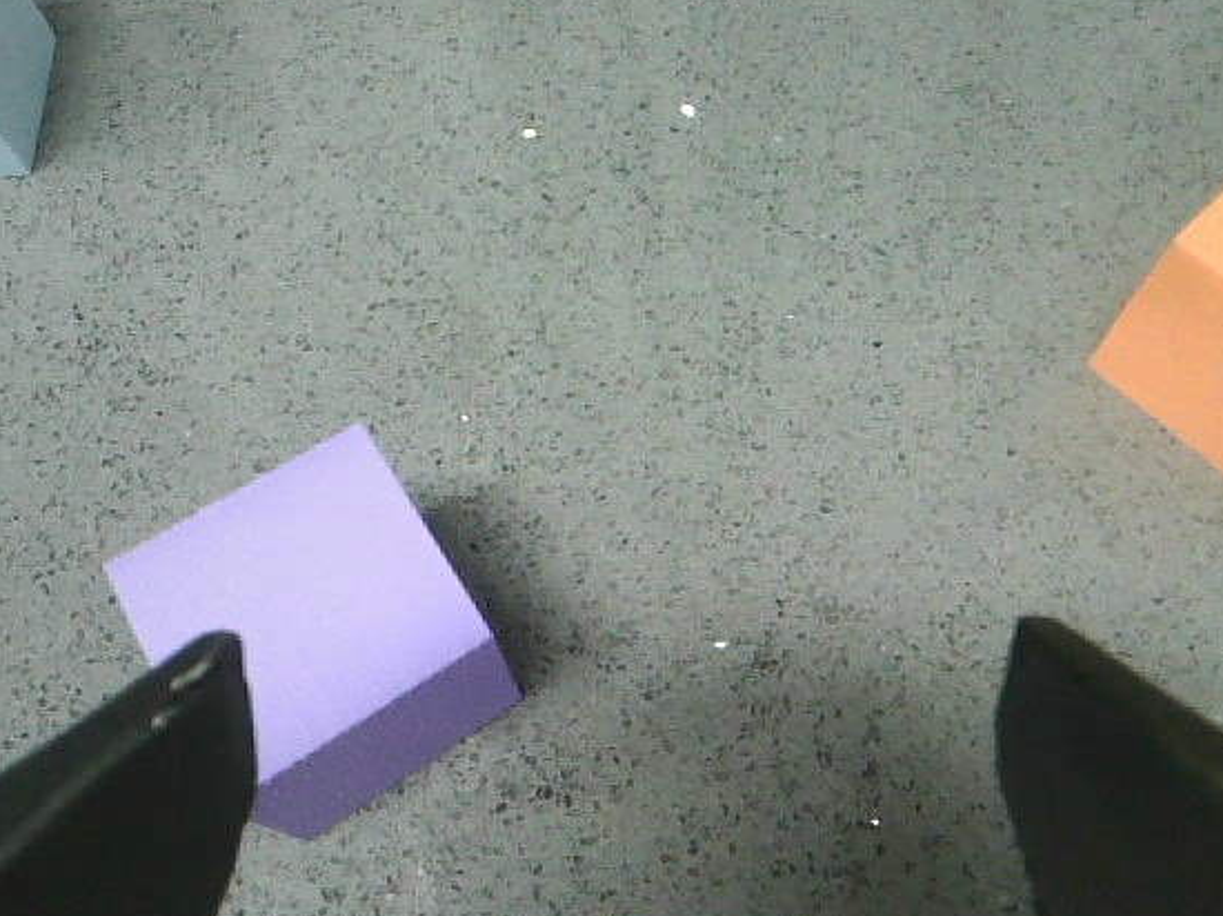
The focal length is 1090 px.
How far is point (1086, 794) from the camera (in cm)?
9.8
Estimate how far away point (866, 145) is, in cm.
35.6
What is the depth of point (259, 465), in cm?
30.7
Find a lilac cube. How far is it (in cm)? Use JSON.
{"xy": [374, 665], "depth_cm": 22.3}
